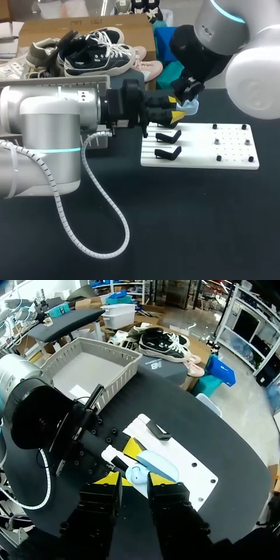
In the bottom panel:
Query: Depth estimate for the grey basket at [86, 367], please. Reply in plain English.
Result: 0.430 m.
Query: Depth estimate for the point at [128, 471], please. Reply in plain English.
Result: 0.121 m.
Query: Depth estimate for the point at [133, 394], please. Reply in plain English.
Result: 0.378 m.
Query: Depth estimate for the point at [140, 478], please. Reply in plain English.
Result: 0.116 m.
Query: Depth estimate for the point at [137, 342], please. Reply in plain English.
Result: 0.696 m.
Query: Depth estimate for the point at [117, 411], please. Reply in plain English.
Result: 0.351 m.
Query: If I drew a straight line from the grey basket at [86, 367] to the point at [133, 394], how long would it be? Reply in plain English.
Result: Approximately 0.238 m.
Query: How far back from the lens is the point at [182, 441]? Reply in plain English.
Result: The depth is 0.320 m.
